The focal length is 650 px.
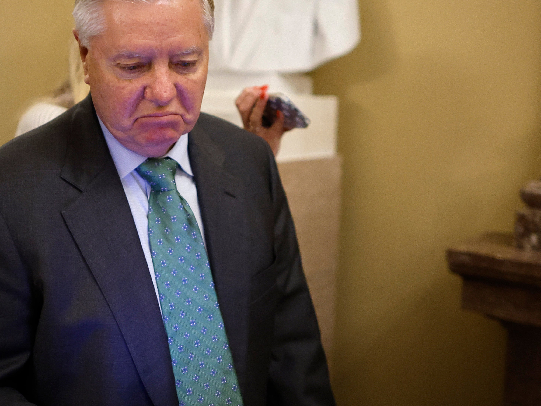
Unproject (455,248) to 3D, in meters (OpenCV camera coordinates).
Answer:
(0.59, 0.14, 2.14)

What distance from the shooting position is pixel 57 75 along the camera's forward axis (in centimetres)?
345

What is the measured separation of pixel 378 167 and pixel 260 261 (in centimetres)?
187

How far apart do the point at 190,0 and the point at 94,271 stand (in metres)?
0.45

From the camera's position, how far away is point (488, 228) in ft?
8.94

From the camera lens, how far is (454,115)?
277 centimetres

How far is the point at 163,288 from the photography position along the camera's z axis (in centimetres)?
108

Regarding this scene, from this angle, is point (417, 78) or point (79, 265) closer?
point (79, 265)

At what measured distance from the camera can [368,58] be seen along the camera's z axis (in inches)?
117

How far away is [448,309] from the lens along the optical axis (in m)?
2.84

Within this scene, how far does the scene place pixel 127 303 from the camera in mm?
1030

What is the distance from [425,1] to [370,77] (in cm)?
40

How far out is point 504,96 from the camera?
2.65 metres

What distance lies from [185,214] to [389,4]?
2063mm

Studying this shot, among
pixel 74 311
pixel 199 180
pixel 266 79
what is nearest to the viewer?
pixel 74 311

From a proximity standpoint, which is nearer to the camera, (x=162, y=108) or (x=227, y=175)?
(x=162, y=108)

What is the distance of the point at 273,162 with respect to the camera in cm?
137

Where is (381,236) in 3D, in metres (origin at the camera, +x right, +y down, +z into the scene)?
(0.50, 0.15, 3.01)

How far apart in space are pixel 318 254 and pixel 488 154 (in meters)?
0.81

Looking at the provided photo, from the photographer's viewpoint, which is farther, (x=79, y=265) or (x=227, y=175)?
(x=227, y=175)

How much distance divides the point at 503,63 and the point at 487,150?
353 millimetres

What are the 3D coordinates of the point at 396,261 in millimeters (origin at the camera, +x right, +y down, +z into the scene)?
(564, 259, 2978)

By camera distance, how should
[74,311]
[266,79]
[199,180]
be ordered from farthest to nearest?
1. [266,79]
2. [199,180]
3. [74,311]
